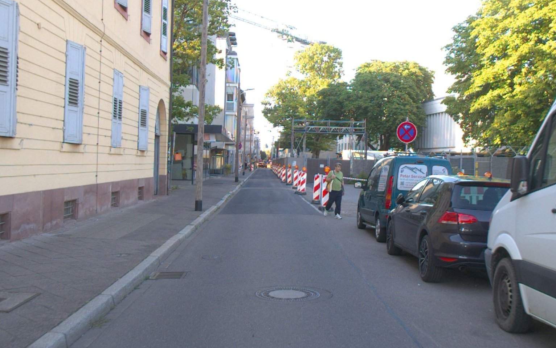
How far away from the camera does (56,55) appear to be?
11.5 m

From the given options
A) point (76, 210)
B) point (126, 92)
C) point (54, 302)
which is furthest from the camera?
point (126, 92)

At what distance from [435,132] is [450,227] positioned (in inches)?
2615

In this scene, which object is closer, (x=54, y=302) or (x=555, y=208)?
(x=555, y=208)

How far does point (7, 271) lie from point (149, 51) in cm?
1400

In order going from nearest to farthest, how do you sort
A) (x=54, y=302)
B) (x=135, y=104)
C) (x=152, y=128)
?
(x=54, y=302), (x=135, y=104), (x=152, y=128)

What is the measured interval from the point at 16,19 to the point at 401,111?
6216 centimetres

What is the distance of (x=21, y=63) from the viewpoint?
32.5 ft

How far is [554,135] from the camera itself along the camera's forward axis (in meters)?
5.13

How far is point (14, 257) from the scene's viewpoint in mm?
8276

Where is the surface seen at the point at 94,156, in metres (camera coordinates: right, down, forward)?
(-4.47, -0.41, 14.24)

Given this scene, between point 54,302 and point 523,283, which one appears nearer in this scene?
point 523,283

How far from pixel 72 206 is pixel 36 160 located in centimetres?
266

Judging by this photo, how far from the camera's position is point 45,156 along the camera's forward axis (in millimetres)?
11129

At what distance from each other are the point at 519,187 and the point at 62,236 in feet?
27.6

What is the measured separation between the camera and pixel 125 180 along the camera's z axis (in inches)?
690

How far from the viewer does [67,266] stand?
26.1ft

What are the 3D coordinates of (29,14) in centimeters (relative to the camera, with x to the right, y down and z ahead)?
(-432, -264, 1015)

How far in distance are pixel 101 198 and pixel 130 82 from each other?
14.3 ft

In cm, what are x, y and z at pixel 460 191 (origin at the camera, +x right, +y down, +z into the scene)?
(247, 22, 793)

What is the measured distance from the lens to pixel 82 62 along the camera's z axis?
12.6 metres

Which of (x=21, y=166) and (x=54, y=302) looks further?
(x=21, y=166)

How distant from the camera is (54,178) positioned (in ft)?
38.1
